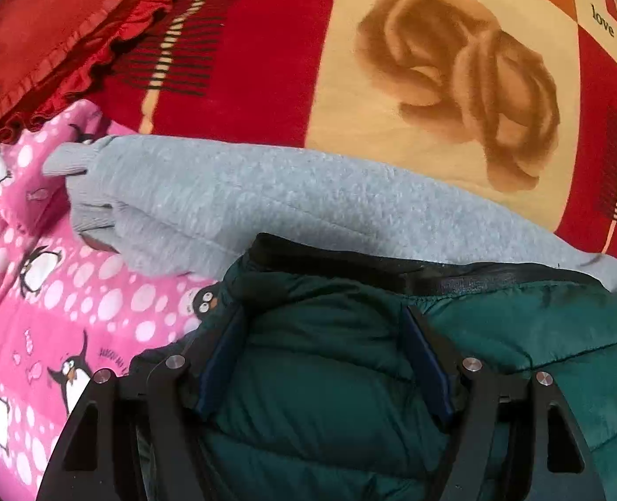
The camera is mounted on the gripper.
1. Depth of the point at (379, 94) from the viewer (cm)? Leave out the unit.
17.0
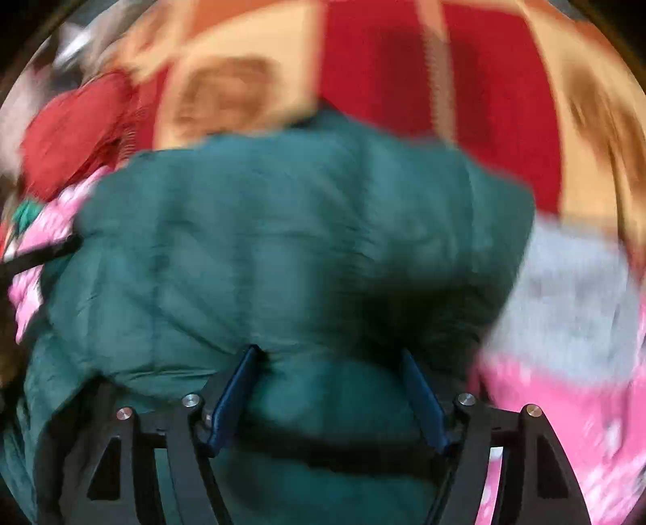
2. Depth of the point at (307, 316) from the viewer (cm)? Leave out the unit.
11.1
